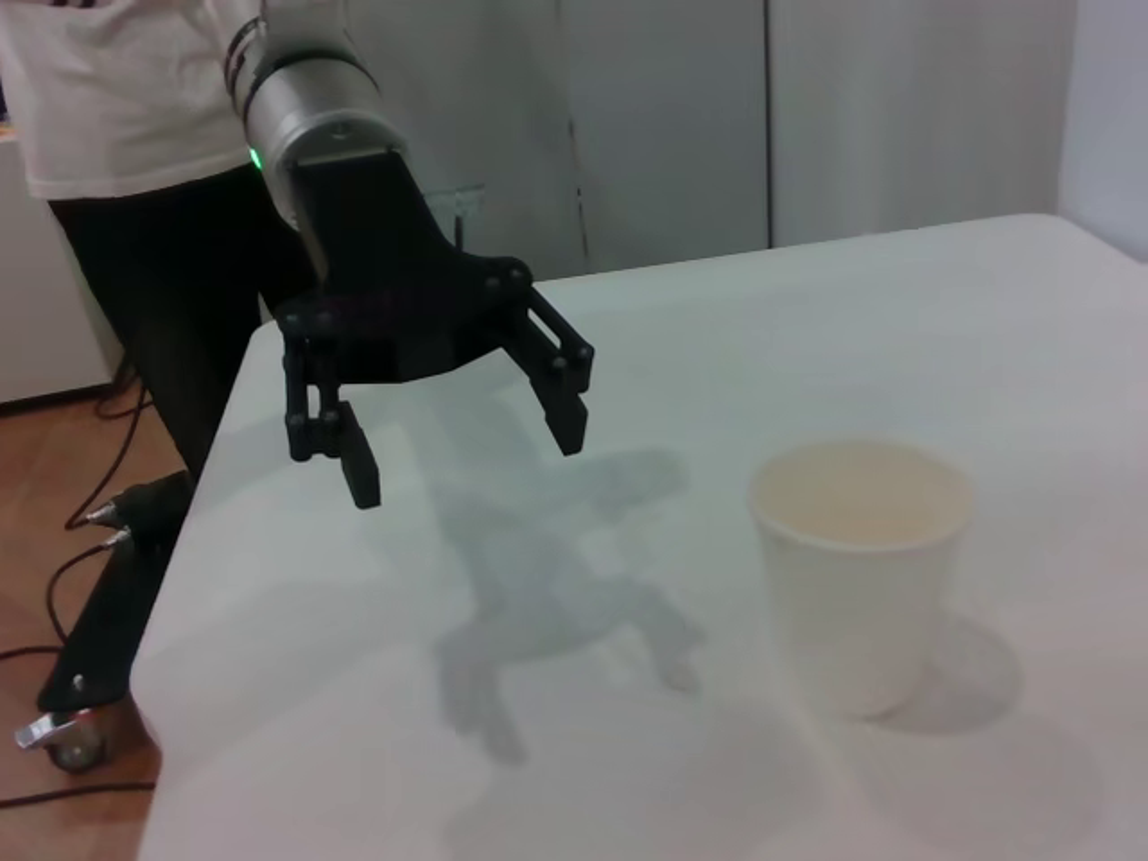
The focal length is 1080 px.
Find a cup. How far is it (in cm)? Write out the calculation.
Position in the image: (863, 521)
Edge pixels: (806, 693), (878, 441)
Apparent span = sqrt((878 - 806)**2 + (693 - 441)**2) = 262 px
Real span ~ 9.6 cm
Depth = focal length * real span / apparent span = 1080 * 9.6 / 262 = 39.6 cm
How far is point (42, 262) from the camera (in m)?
2.302
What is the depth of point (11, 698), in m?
1.587
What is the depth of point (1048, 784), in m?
0.367
